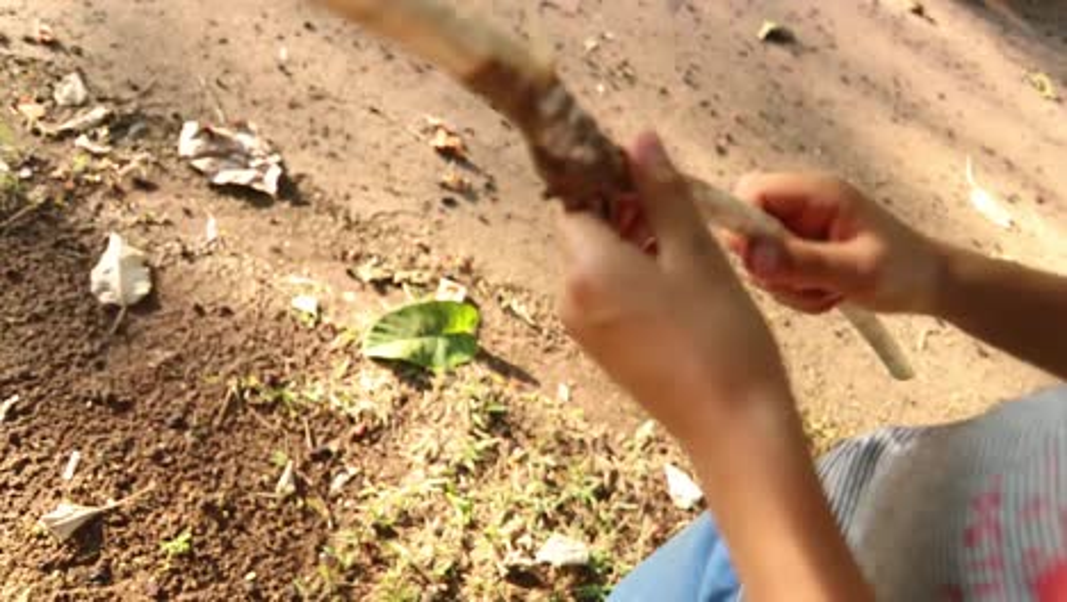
Question: the camera and the green leaf located at column 425, row 336 more than 0.9 m apart? Answer yes or no.
Answer: yes

Question: Roughly how much farther back than the surface at column 744, row 324 is the surface at column 55, row 302?
Answer: about 0.63 m

Question: Which one is deeper in the image, the surface at column 505, row 220 or the surface at column 648, row 304?
Answer: the surface at column 505, row 220

Question: Does the dry plant debris located at column 231, row 156 lie beyond 3.6 m of the camera? Answer yes or no.
Answer: no

Question: What's the straight distance from the dry plant debris located at column 231, row 156 over to the green leaf located at column 425, row 336?
Answer: about 0.26 m

Question: How far are the surface at column 744, row 324 and the surface at column 648, row 304 from each other?
Answer: about 0.05 m

